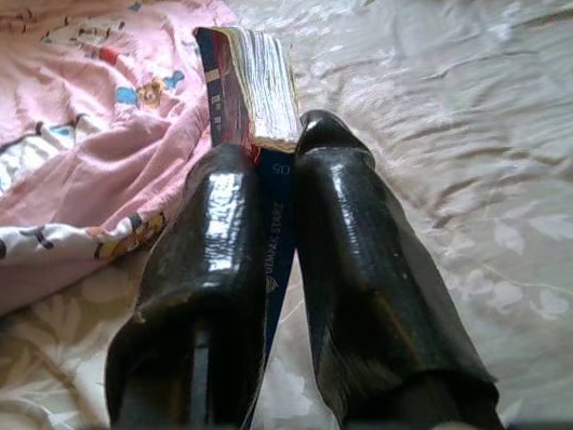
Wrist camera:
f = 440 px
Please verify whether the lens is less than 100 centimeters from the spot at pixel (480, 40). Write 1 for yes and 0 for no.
1
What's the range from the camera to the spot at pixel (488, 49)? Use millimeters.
It's about 646 millimeters away.
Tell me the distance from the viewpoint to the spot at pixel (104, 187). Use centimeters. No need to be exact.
Roughly 44 centimeters.
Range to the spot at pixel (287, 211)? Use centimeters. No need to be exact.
Roughly 8 centimeters.
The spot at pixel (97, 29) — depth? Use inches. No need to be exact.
Maybe 35 inches.
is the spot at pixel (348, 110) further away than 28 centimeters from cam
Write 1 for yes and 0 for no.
1
